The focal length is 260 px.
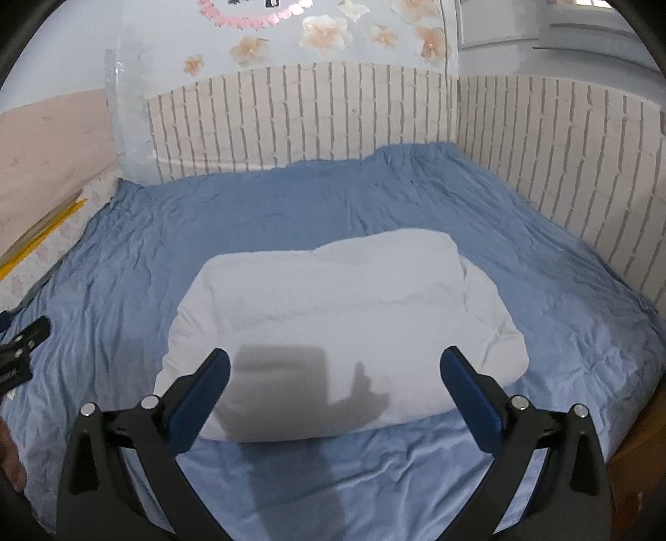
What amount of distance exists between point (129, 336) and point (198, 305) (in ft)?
0.931

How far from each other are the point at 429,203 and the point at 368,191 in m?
0.242

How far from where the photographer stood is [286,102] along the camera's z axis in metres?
1.097

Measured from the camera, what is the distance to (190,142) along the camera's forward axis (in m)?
1.119

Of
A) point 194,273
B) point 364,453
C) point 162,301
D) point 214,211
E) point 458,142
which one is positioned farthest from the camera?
point 458,142

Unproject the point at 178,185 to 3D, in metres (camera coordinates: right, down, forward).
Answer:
(-0.840, -0.484, 1.131)

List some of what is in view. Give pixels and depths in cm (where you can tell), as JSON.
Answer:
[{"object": "folded white garment", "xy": [341, 333]}, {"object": "white slatted wall panel", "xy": [333, 116], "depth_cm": 118.5}]

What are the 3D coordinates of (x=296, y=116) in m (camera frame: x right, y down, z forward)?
(-0.201, -0.843, 1.159)

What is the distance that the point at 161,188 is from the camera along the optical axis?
111.9 cm

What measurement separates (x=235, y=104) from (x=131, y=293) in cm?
110.6

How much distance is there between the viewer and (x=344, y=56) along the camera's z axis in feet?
3.172

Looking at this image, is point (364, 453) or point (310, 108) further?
point (310, 108)

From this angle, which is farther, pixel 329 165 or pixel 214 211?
pixel 329 165

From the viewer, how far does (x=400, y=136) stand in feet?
4.246

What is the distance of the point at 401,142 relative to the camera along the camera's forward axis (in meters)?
1.318

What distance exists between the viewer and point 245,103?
3.474ft

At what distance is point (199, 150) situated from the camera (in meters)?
1.159

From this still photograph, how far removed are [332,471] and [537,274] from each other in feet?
2.204
